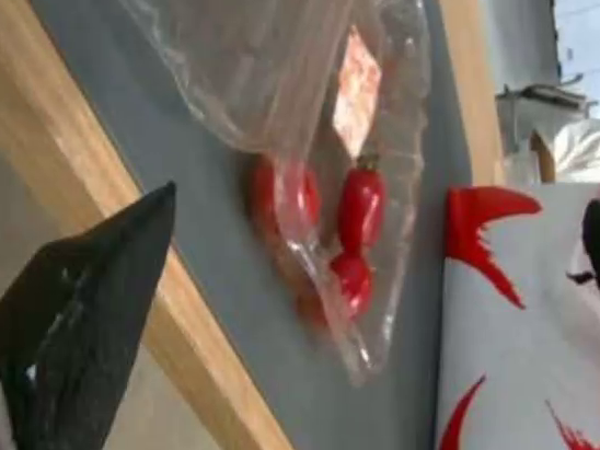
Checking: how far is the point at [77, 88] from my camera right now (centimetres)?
14.0 cm
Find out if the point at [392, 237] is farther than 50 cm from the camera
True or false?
false
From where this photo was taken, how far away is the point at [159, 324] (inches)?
6.7 in
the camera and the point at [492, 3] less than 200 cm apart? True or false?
false
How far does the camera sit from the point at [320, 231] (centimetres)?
23.0 cm
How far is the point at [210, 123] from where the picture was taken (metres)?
0.168 m
